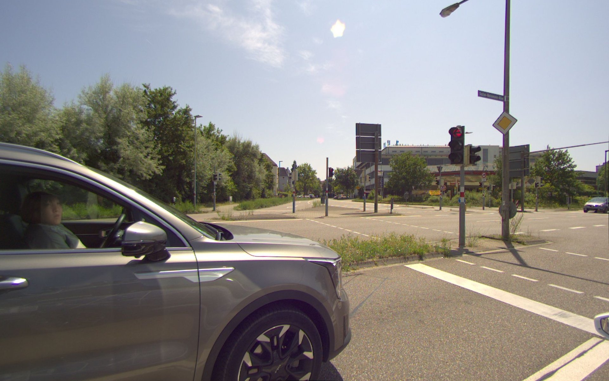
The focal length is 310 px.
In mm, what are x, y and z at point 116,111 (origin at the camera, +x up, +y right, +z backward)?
(5340, -12940, -21283)

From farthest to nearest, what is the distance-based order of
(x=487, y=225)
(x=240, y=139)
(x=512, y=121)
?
1. (x=240, y=139)
2. (x=487, y=225)
3. (x=512, y=121)

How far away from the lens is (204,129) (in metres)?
35.8

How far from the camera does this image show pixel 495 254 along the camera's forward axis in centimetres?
787

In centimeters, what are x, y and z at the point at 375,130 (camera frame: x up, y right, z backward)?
(468, 540, -2454)

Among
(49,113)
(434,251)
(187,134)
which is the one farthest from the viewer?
(187,134)

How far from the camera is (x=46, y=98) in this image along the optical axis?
63.8 ft

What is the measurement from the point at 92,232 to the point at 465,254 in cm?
772

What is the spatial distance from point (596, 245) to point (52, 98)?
90.2 ft

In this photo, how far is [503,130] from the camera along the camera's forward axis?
10833mm

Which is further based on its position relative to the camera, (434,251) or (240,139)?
(240,139)

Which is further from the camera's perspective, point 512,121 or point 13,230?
point 512,121

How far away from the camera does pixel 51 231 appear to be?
90.5 inches

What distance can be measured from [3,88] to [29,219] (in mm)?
21102

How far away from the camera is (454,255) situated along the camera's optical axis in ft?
25.0

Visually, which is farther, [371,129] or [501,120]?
[371,129]

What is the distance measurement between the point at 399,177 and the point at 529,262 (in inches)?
2085

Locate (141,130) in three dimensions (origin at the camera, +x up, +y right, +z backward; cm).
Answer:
(413, -1133, -2148)

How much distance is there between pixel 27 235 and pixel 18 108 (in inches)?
782

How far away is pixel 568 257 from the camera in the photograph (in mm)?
7677

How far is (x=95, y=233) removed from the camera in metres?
2.89

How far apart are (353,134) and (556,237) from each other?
50.7 ft

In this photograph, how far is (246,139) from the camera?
44.0 metres
